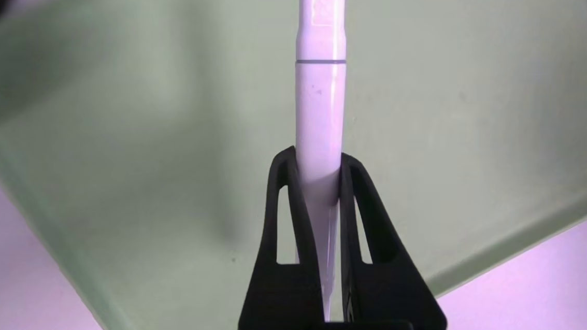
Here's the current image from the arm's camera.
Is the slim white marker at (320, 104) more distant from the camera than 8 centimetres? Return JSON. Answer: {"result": true}
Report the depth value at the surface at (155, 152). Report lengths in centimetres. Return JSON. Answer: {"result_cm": 20.3}
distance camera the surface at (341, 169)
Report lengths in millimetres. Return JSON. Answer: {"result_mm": 112}
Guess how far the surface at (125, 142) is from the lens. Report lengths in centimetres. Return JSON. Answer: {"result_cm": 20.0}
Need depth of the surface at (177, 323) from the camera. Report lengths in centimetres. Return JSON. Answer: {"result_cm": 21.8}
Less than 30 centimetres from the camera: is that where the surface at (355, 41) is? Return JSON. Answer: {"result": true}
